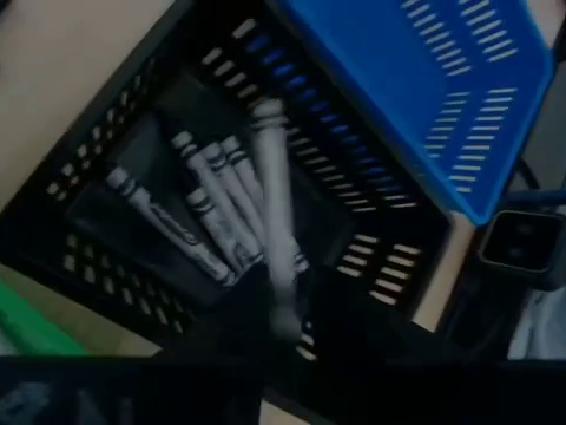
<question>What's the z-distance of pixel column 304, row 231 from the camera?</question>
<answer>Roughly 20.3 cm</answer>
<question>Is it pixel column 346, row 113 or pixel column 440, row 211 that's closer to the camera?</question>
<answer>Pixel column 346, row 113</answer>
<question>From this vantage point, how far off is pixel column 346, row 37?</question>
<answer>Roughly 21.4 cm</answer>
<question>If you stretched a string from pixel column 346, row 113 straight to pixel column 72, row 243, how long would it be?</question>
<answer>Roughly 11.3 cm</answer>
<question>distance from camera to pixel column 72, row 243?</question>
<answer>Roughly 12.6 cm</answer>
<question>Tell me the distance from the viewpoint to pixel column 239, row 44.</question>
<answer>Roughly 14.4 cm</answer>
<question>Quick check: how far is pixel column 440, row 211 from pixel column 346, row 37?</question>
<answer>Roughly 10.9 cm</answer>
